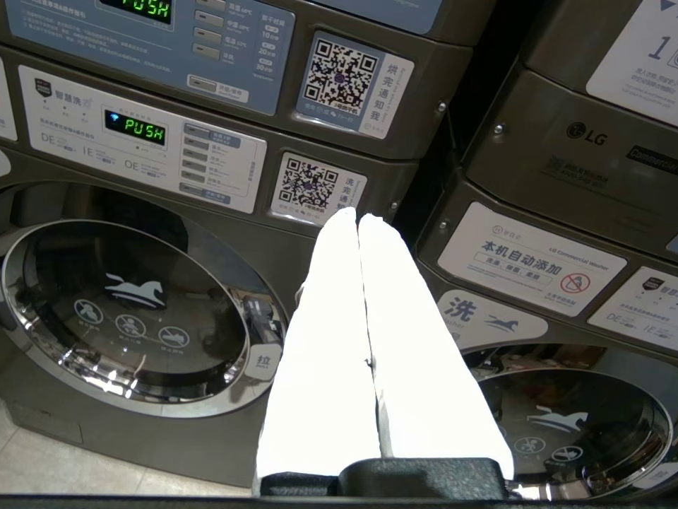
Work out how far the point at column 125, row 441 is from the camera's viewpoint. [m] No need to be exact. Around 1.05 m
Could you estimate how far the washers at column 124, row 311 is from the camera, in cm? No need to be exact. Around 76 cm
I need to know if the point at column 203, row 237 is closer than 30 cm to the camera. No
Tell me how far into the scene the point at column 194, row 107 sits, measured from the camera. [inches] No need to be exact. Around 20 in
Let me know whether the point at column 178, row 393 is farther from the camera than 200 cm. No
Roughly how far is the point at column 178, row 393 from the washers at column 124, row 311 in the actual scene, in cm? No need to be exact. Around 22 cm
